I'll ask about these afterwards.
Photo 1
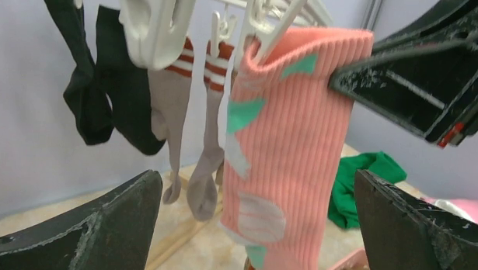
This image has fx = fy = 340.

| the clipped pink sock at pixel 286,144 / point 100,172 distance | 55.7 centimetres |
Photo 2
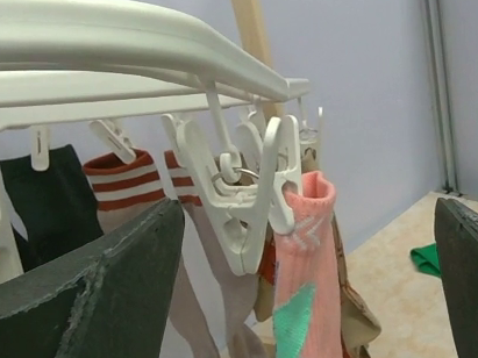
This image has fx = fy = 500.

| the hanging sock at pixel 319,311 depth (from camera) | 25.9 centimetres |
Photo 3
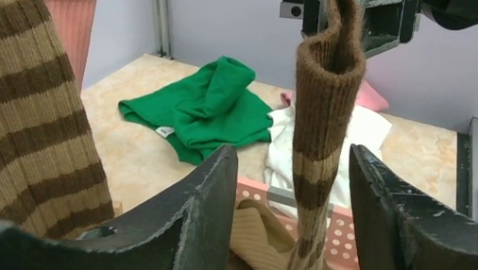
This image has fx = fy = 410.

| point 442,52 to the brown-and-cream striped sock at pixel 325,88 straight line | 74.7 centimetres |
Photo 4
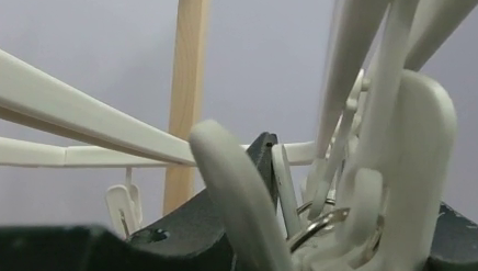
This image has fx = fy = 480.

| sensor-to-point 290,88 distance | 84.7 centimetres |
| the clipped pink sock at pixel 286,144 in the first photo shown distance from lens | 21.5 centimetres |
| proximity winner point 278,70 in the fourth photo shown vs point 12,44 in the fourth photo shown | point 12,44 in the fourth photo shown |
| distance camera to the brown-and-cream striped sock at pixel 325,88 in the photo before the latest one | 10.7 centimetres |
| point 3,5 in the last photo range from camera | 50.9 centimetres |
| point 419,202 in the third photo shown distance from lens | 8.9 centimetres |
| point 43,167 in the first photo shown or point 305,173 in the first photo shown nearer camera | point 305,173 in the first photo shown |
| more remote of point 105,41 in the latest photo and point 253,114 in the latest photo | point 253,114 in the latest photo |
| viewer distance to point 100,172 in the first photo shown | 67.7 centimetres |
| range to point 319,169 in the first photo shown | 22.4 centimetres |
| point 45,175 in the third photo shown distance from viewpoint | 18.2 centimetres |
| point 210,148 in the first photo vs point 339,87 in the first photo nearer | point 339,87 in the first photo |
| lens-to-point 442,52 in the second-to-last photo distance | 73.9 centimetres |
